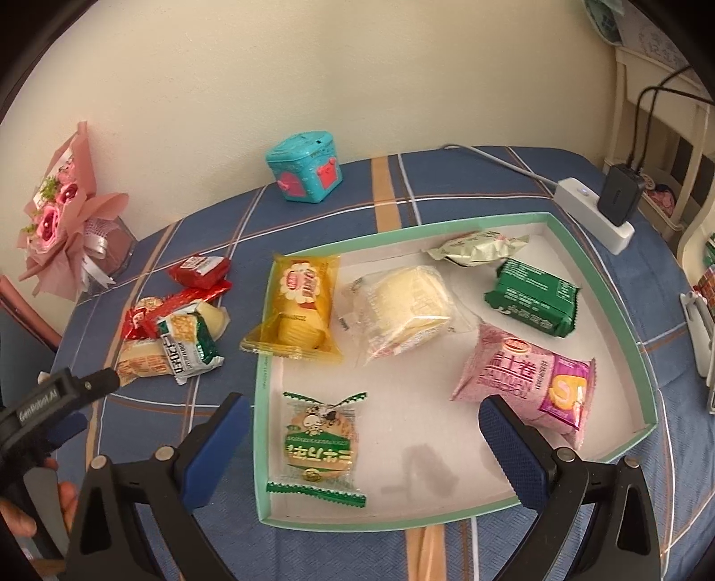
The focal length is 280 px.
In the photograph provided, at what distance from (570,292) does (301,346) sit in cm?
21.8

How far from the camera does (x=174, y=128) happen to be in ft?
1.020

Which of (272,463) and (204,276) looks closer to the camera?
(272,463)

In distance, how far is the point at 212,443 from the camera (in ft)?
0.234

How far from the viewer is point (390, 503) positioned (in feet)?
0.494

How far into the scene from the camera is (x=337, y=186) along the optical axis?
37.5 centimetres

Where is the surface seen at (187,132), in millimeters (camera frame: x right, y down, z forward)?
(-302, -316, 325)

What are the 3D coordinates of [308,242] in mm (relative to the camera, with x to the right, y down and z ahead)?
(-61, -82, 302)

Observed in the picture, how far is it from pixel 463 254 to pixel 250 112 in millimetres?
396

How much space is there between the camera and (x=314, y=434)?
0.548 ft

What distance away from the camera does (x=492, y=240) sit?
0.203 metres

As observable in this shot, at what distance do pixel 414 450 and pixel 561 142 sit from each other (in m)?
0.577

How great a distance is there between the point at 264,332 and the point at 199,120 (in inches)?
16.09

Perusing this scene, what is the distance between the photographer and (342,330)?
0.231 m

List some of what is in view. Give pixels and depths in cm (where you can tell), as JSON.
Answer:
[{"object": "yellow packet", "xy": [304, 308], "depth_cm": 19.4}, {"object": "round cracker packet", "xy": [319, 442], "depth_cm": 16.4}, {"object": "teal tin", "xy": [308, 172], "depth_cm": 31.5}, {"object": "pink bouquet", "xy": [67, 214]}, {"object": "white power strip", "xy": [594, 210]}, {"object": "green-rimmed tray", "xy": [625, 322]}]

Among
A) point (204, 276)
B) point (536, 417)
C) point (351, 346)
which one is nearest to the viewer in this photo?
point (536, 417)

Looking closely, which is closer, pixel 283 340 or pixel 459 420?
pixel 459 420

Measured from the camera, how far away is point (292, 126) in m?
0.356
